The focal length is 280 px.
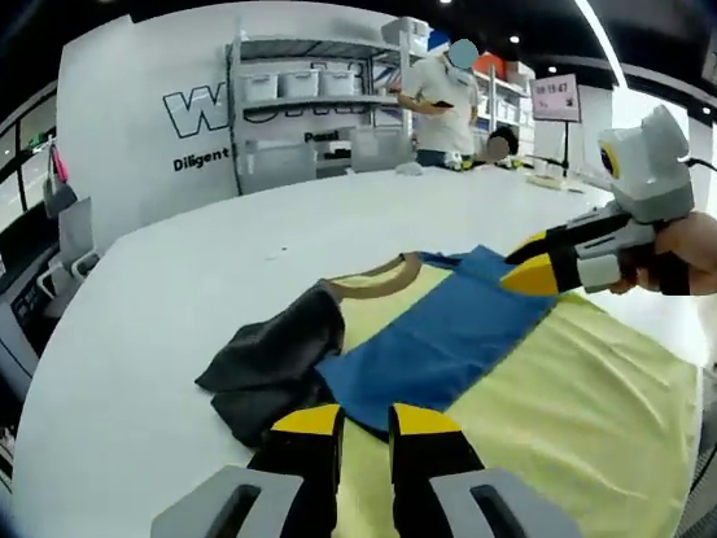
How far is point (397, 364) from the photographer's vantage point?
20.4 cm

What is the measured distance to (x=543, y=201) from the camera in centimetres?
71.0

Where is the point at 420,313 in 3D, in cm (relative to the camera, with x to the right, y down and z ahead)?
(6.1, 4.3, 26.3)

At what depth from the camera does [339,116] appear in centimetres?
262.8

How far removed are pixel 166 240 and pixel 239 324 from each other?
0.47 m

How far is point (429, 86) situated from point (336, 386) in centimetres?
155.0

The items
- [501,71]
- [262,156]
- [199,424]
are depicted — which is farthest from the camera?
[501,71]

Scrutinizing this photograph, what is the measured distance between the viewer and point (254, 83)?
160.5 centimetres

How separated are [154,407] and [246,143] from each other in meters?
2.20

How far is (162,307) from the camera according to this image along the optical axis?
300 millimetres

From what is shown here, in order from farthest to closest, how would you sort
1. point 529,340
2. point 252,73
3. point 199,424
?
1. point 252,73
2. point 529,340
3. point 199,424

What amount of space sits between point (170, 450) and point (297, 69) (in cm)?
297.3

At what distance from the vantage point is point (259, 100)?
168.4 centimetres

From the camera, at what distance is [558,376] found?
0.17 metres

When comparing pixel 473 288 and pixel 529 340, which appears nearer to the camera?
pixel 529 340

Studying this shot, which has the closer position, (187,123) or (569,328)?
(569,328)

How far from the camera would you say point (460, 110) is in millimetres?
1256

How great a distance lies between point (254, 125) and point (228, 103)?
35.3cm

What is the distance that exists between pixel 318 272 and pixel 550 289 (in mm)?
272

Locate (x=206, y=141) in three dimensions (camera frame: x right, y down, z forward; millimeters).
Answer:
(-1368, -1164, 2025)

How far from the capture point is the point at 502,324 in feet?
0.78

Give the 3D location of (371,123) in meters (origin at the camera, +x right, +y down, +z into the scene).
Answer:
(0.138, -1.645, 2.808)

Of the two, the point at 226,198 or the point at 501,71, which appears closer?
the point at 226,198
